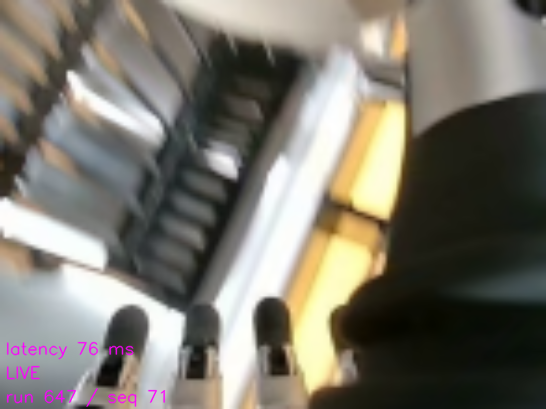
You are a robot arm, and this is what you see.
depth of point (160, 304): 12.6 inches
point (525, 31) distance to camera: 2.7 inches
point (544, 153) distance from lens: 2.3 inches
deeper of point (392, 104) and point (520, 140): point (392, 104)
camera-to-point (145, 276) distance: 12.7 inches
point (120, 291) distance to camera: 12.8 inches
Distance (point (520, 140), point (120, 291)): 12.1 inches
